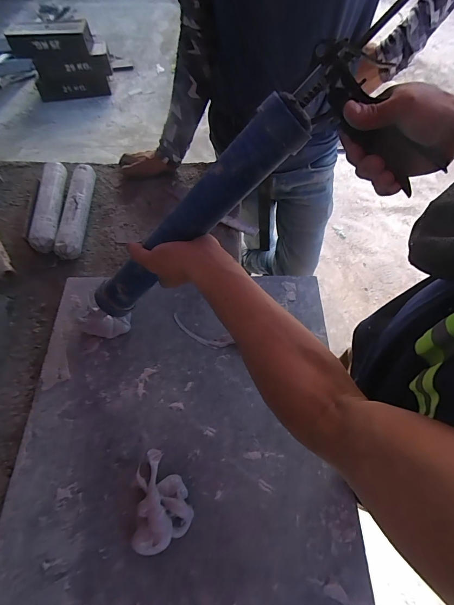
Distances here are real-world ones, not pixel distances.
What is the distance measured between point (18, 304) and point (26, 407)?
7.83 inches

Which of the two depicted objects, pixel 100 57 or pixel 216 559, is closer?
pixel 216 559

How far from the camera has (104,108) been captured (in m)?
2.255

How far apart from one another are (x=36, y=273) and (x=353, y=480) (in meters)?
0.663

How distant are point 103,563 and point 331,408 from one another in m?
0.367

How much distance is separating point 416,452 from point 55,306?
2.036 ft

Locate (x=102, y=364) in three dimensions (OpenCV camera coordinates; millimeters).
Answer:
(-211, 106, 527)

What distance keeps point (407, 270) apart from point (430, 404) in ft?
4.742

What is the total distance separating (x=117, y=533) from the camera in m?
0.413

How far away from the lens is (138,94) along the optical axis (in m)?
2.353

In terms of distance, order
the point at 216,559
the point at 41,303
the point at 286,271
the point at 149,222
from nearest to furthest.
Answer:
the point at 216,559 < the point at 41,303 < the point at 149,222 < the point at 286,271

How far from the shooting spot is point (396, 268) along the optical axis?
5.005 feet

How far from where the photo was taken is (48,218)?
0.656m

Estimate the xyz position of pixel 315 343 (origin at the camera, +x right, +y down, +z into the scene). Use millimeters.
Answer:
(94, 43, 328)

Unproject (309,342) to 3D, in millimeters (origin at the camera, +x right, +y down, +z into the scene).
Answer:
(87, 42, 327)

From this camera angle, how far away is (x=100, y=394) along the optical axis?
50.5cm

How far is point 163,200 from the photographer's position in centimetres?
73.5

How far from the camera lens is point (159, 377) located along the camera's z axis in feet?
1.699

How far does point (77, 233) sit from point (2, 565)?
21.36 inches

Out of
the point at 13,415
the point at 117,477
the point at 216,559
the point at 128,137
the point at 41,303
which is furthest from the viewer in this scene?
the point at 128,137

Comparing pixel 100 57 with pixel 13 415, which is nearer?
pixel 13 415

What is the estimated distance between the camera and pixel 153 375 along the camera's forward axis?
1.706 ft

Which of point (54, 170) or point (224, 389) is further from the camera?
point (54, 170)
